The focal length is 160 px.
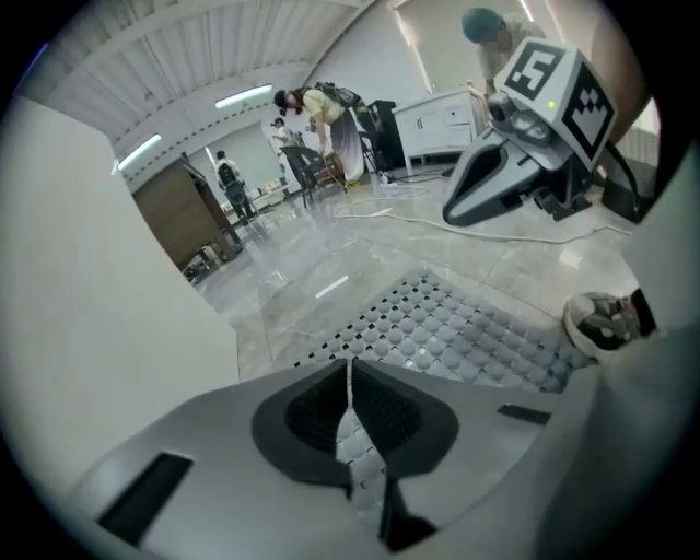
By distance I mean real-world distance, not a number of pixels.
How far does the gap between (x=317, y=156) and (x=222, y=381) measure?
173.4 cm

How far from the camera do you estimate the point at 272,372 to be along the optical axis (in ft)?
0.877

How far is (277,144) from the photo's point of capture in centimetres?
380.7

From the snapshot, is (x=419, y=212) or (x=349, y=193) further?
(x=349, y=193)

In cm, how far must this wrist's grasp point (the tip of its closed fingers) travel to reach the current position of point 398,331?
16.9

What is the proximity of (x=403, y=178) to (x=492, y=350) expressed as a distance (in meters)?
1.528

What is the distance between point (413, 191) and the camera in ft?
2.812

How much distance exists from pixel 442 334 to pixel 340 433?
0.655 feet

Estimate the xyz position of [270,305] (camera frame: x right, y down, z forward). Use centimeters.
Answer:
(-21.4, 6.8, 43.5)

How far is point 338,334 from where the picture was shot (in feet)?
0.968

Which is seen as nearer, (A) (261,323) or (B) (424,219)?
(A) (261,323)

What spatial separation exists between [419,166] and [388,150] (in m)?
0.655

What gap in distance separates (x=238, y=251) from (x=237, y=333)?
95.7cm

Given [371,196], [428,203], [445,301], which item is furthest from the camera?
[371,196]

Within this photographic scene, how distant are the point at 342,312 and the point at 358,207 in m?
0.781

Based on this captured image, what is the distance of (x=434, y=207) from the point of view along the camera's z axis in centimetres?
60.4

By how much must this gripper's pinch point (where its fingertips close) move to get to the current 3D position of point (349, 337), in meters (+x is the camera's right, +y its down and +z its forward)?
(-0.005, 0.045, 0.171)

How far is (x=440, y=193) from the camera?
0.726 m

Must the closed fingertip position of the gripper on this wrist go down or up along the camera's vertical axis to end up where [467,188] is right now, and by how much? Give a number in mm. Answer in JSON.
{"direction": "up", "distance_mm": 152}

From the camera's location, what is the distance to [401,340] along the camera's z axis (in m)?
0.244

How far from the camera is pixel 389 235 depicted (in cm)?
52.4

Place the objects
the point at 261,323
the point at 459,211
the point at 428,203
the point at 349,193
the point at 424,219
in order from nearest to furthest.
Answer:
the point at 459,211
the point at 261,323
the point at 424,219
the point at 428,203
the point at 349,193

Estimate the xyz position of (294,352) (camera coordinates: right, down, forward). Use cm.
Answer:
(-9.9, 13.5, 29.0)

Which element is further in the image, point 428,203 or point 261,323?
point 428,203

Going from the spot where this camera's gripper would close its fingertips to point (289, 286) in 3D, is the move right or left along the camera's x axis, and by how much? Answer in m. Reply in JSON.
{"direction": "left", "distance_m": 0.184}

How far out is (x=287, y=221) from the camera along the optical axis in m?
1.333

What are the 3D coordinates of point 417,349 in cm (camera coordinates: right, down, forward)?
(10.3, 10.1, 22.4)
